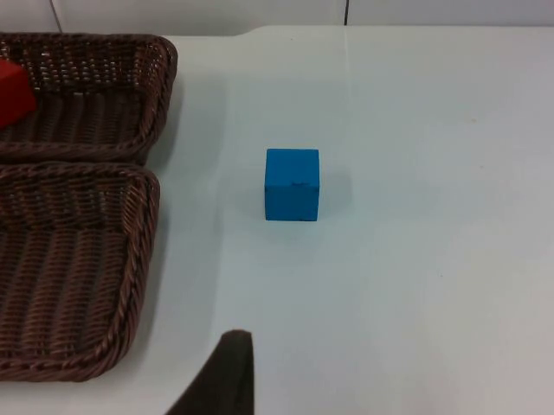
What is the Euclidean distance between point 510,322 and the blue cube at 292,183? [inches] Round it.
Roughly 8 inches
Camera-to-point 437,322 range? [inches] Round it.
Roughly 17 inches
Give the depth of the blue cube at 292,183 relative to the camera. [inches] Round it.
Roughly 18 inches
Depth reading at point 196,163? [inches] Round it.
Roughly 22 inches
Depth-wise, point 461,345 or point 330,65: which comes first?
Point 461,345
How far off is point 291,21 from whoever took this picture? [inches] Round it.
Roughly 28 inches
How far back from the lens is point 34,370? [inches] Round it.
Roughly 14 inches
